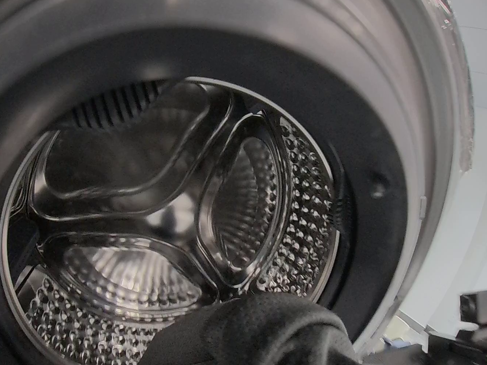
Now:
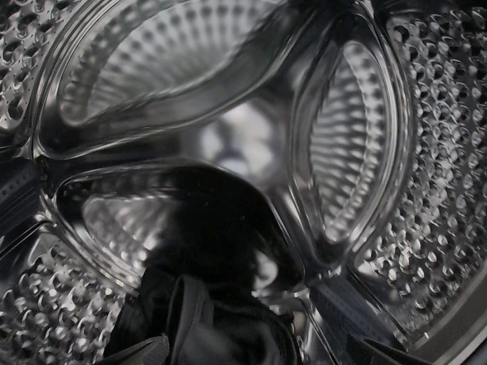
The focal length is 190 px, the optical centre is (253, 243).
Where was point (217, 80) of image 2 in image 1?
[155, 183]
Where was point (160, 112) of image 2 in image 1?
[120, 203]
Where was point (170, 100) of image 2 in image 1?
[127, 196]
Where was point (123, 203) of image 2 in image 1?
[95, 251]
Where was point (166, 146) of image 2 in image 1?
[124, 222]
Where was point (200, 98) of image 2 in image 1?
[145, 195]
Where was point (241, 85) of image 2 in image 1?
[169, 187]
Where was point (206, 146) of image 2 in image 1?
[149, 223]
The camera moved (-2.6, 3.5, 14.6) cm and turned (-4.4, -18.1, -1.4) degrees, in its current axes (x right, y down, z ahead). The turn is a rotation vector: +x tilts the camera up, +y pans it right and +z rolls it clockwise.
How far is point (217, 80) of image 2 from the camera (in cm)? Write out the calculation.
In image 1: (155, 183)
Lens distortion: too large to triangulate
Estimated depth ~ 13.7 cm
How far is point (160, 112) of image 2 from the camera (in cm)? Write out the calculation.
In image 1: (120, 203)
Lens distortion: too large to triangulate
Estimated depth ~ 14.3 cm
